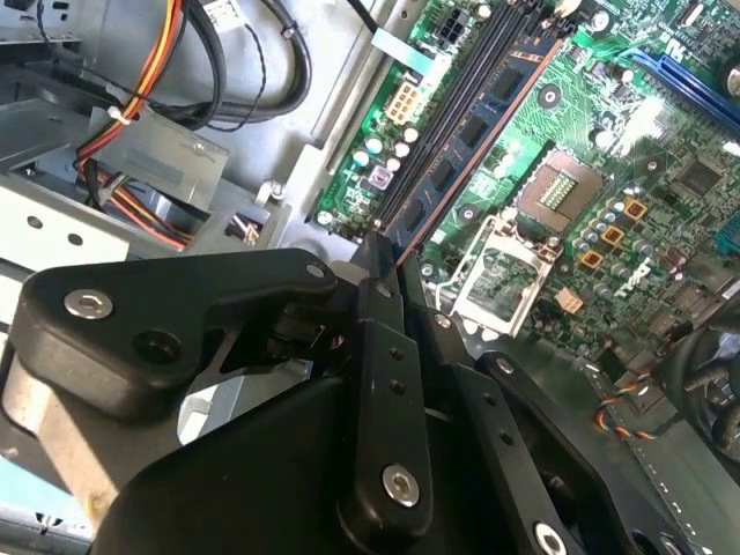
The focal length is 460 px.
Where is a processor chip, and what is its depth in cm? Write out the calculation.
Pixel: (561, 187)
Edges: (538, 221), (579, 161)
Apparent size = √((579 − 538)² + (221 − 161)²) = 73 px
Real size ≈ 4.0 cm
Depth = focal length × real size / apparent size = 460 × 4.0 / 73 = 25.2 cm
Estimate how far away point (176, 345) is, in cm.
7.1
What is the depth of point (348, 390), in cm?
8.5
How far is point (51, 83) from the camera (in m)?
0.201
